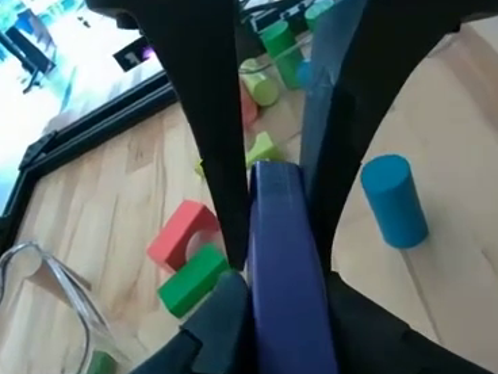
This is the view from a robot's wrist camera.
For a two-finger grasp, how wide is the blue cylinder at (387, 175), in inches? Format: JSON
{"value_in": 1.0}
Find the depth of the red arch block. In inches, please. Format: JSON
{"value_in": 14.8}
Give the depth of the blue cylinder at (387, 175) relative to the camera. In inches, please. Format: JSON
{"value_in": 10.1}
